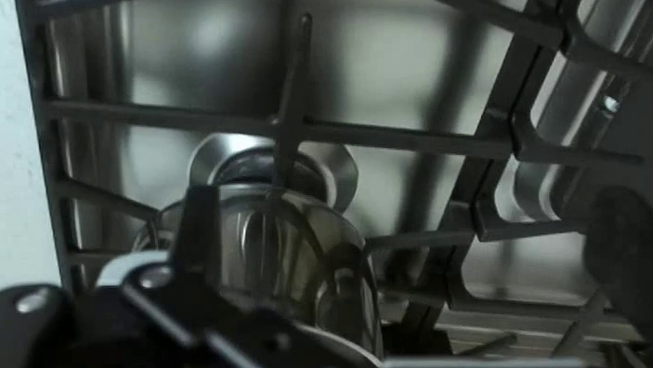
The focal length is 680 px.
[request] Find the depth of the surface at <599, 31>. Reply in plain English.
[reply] That's 0.414 m.
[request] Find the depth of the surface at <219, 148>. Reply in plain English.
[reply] That's 0.469 m.
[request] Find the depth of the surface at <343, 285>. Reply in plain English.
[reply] That's 0.375 m.
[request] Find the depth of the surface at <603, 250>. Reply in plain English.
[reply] That's 0.159 m.
